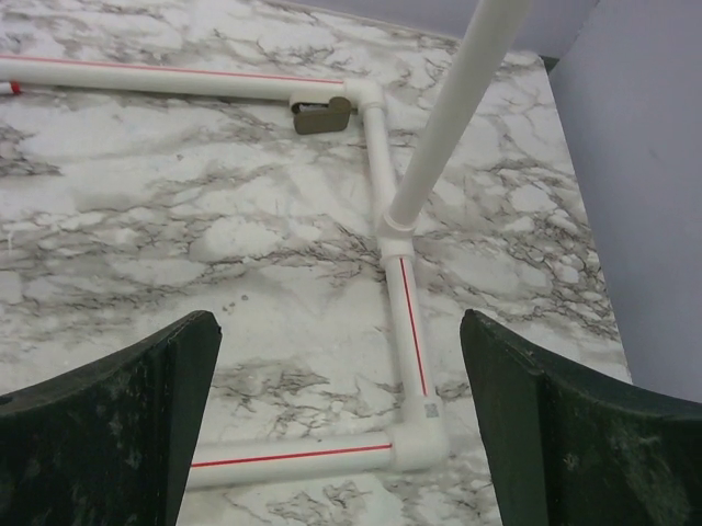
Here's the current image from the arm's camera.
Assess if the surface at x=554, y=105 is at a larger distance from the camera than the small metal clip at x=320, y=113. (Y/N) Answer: Y
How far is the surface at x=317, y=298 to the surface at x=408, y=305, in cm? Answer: Close to 8.1cm.
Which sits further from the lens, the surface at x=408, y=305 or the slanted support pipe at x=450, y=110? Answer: Probably the surface at x=408, y=305.
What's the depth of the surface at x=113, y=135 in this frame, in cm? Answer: About 42.2cm from the camera.
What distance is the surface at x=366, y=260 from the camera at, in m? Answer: It's about 0.412m away.
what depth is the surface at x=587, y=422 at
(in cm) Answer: About 6.8cm.
